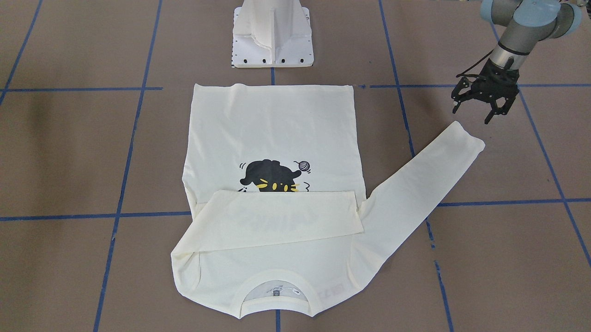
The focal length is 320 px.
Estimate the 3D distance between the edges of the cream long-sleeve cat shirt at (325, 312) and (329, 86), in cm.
64.7
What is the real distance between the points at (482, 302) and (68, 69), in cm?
133.4
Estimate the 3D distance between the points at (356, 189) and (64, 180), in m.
0.779
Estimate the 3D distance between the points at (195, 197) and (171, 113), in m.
0.280
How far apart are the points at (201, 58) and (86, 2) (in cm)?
49.9
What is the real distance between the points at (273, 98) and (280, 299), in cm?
56.9
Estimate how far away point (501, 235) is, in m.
0.830
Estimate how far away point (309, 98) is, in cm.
98.3
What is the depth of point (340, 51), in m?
1.071
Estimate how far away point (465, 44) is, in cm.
112.0
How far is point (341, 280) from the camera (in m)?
0.767
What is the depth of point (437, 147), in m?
0.927
